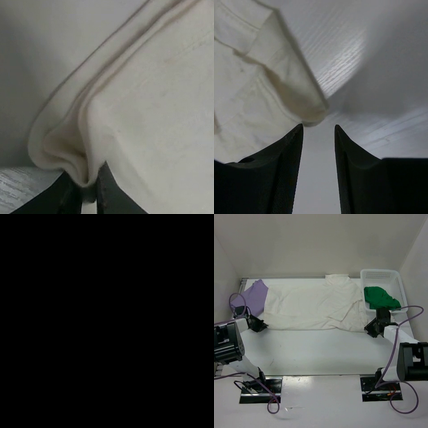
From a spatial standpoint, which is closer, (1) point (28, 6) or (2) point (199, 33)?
(1) point (28, 6)

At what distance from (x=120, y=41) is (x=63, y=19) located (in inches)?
1.08

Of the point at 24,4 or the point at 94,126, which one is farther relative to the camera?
the point at 94,126

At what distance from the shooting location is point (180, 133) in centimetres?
17.7

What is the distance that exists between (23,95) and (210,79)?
9.9 centimetres

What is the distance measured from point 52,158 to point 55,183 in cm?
2.7

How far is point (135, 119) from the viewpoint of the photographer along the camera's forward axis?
0.152m

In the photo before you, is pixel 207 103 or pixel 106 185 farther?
pixel 207 103

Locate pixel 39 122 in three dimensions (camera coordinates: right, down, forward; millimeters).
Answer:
(-26, 6, 124)

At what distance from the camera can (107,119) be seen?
0.142 meters

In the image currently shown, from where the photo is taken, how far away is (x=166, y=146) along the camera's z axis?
176 mm

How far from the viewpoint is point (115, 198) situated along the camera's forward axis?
95 millimetres

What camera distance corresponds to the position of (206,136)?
0.192 m

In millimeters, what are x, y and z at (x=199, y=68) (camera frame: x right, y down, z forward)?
(45, -19, 158)

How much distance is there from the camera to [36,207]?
0.284 ft

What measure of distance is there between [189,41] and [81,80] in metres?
0.054

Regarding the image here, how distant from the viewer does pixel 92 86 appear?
0.129 metres

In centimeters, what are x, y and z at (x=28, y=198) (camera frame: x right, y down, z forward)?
(-3.5, 4.1, 14.1)

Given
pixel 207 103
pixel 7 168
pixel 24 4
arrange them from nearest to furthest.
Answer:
pixel 24 4, pixel 7 168, pixel 207 103

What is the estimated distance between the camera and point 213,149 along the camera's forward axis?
0.204 m

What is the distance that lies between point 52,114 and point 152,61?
49mm

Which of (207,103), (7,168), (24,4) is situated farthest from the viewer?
(207,103)

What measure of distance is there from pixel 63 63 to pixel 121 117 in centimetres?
4.1
